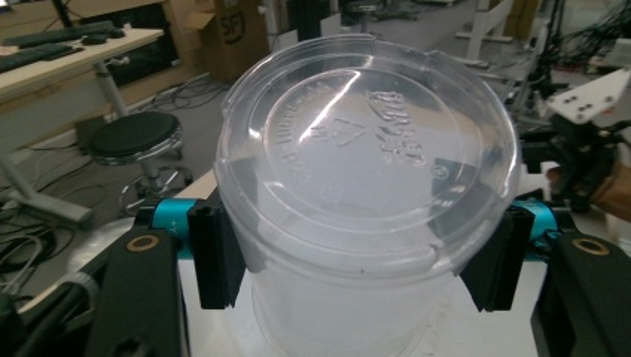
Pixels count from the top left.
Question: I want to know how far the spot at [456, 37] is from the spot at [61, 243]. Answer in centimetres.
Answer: 348.9 centimetres

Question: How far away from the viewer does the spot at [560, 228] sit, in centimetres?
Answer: 8.1 centimetres

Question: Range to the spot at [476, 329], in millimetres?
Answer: 312 millimetres

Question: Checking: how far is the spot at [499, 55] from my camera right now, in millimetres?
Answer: 2690 millimetres

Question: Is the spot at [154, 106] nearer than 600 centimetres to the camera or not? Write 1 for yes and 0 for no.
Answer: 1

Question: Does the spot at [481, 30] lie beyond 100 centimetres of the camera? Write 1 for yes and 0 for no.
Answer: 1

